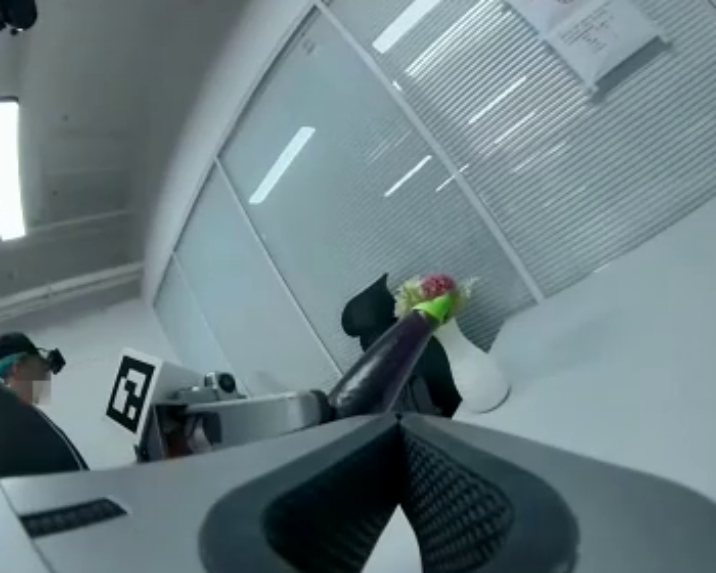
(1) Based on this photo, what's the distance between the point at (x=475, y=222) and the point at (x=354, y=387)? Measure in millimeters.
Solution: about 1009 millimetres
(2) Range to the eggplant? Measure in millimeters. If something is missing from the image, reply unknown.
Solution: about 216 millimetres
